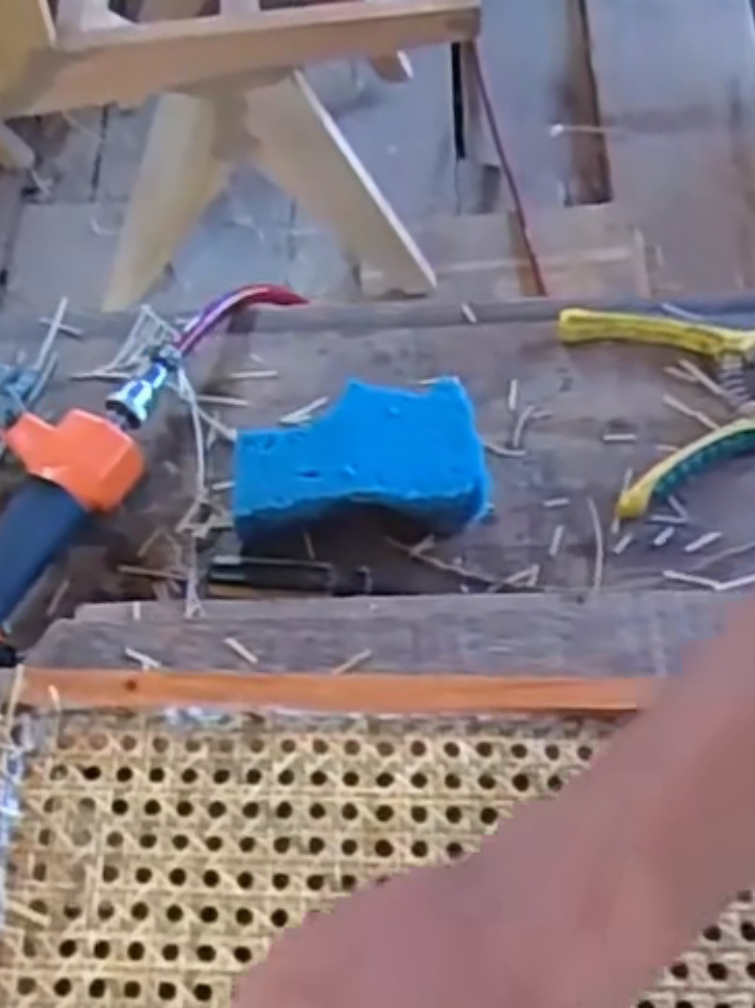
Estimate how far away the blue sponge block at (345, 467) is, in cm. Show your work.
Edges: (233, 461), (485, 456)
Physical span ≈ 13.8 cm
Span in the image = sqrt((485 - 233)^2 + (461 - 456)^2) = 252 px
Focal length ≈ 1240 px
Depth = focal length * physical span / span in the image = 1240 * 13.8 / 252 = 67.9 cm
